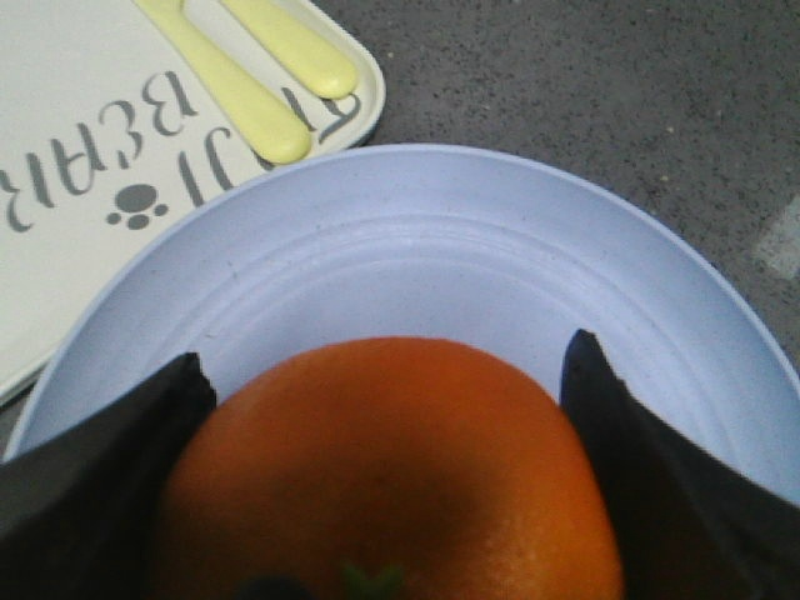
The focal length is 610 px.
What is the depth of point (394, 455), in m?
0.08
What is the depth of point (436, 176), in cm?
21.2
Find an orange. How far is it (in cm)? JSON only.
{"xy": [415, 455], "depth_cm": 8.2}
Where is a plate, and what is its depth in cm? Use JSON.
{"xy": [498, 253], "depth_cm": 21.8}
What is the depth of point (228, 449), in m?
0.09
